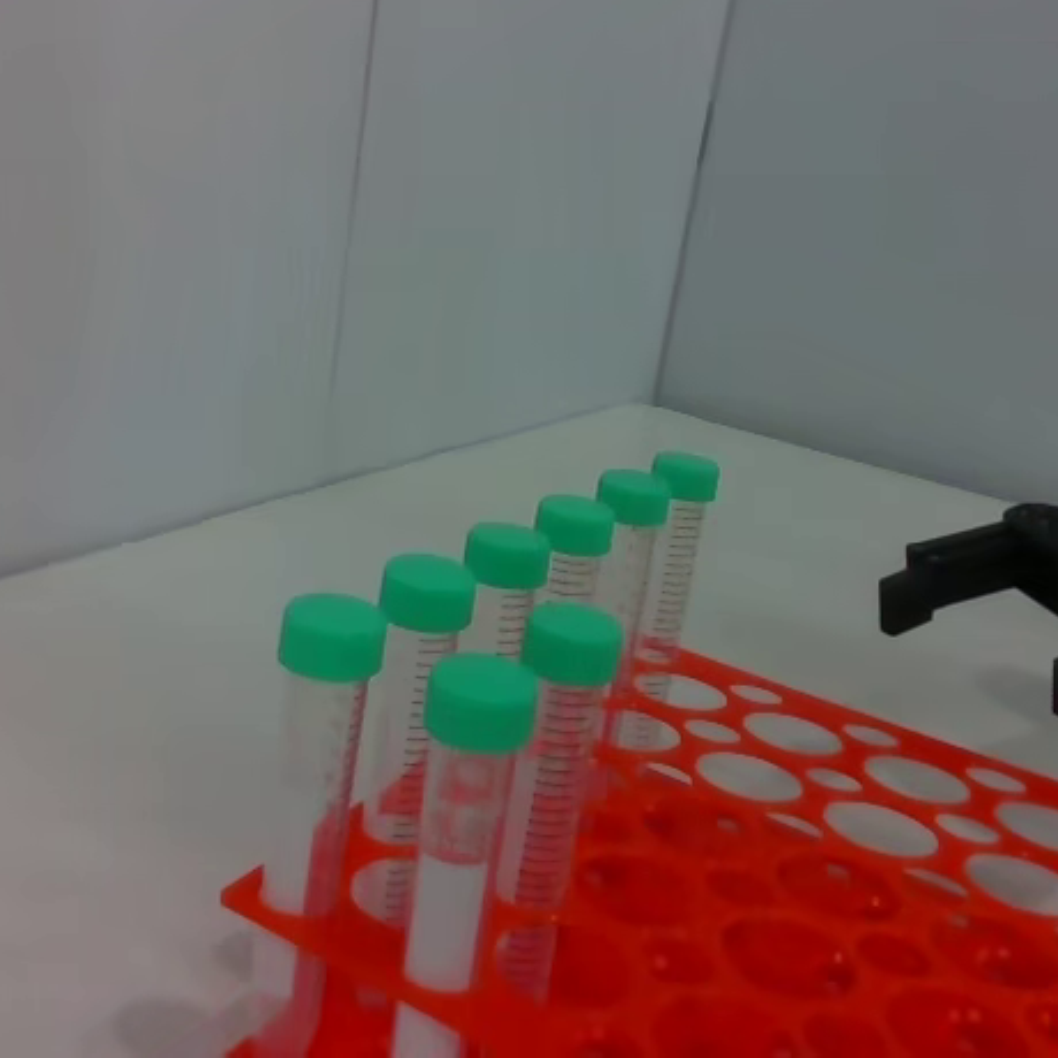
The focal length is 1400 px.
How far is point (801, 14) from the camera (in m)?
0.914
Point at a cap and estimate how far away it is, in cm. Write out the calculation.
Pixel: (330, 642)
Opposite edges: (280, 631), (383, 644)
Apparent size = √((383 - 280)² + (644 - 631)²) = 104 px
Physical size ≈ 2.1 cm
Depth = focal length · physical size / apparent size = 1400 · 2.1 / 104 = 28.3 cm
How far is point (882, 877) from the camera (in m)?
0.341
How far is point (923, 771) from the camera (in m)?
0.522
